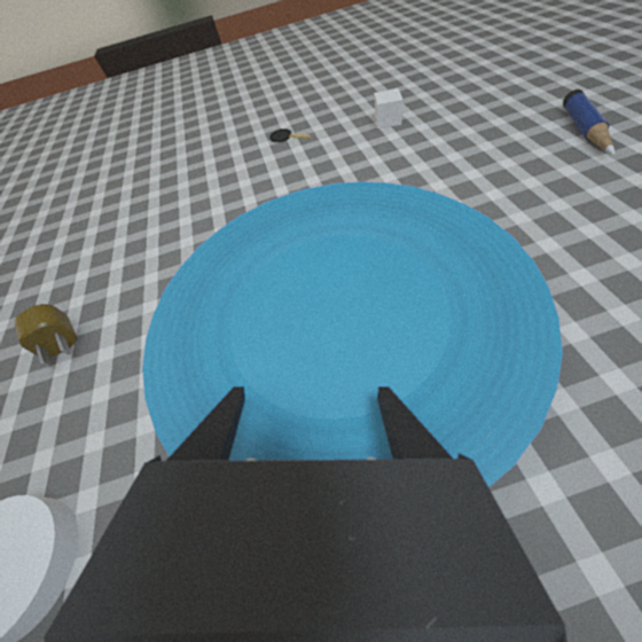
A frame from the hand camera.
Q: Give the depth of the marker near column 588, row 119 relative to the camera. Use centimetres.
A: 25.7
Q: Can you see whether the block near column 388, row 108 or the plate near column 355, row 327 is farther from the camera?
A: block
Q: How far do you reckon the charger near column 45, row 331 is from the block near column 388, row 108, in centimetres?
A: 33.6
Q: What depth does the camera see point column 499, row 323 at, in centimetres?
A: 17.2
